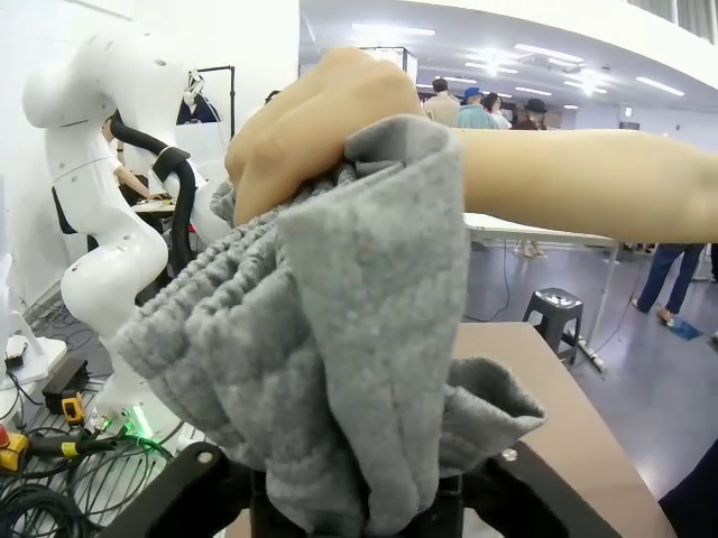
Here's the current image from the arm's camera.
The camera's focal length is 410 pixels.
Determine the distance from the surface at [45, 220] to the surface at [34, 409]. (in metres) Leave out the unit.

2.81

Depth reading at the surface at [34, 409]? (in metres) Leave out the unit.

0.69

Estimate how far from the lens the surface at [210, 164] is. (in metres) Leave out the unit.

2.10

